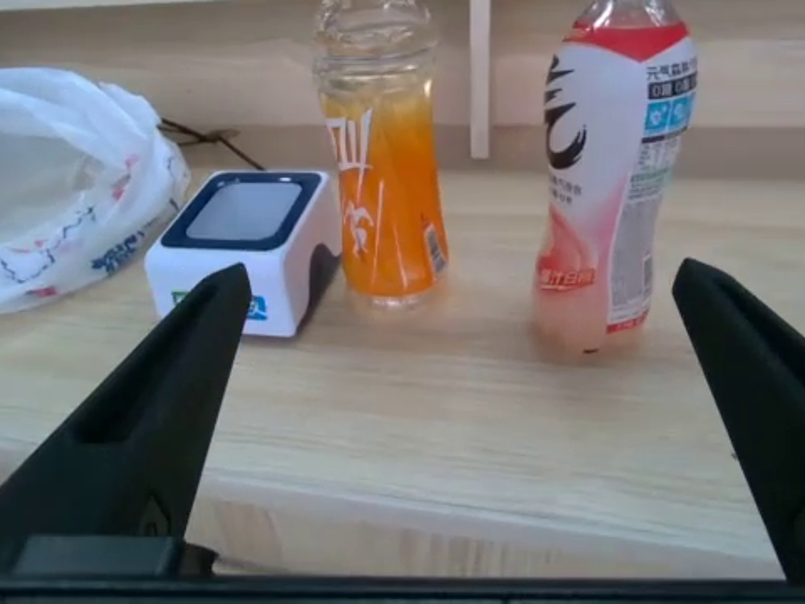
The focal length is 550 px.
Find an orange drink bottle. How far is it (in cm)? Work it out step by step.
Position in the image: (379, 170)
Edge pixels: (335, 156), (434, 150)
Span in the image = sqrt((434 - 335)^2 + (156 - 150)^2) = 99 px
True span ≈ 5.5 cm
Distance from the camera = focal length * true span / span in the image = 550 * 5.5 / 99 = 30.6 cm
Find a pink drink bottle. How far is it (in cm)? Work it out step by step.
Position in the image: (612, 185)
Edge pixels: (548, 173), (669, 179)
Span in the image = sqrt((669 - 548)^2 + (179 - 173)^2) = 121 px
True span ≈ 5.5 cm
Distance from the camera = focal length * true span / span in the image = 550 * 5.5 / 121 = 25.0 cm
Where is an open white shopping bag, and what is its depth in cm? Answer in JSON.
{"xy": [17, 185], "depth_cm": 56.8}
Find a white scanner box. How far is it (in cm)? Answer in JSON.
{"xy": [245, 250], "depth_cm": 32.8}
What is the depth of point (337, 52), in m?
0.27
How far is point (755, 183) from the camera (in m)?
0.48
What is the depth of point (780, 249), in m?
0.40
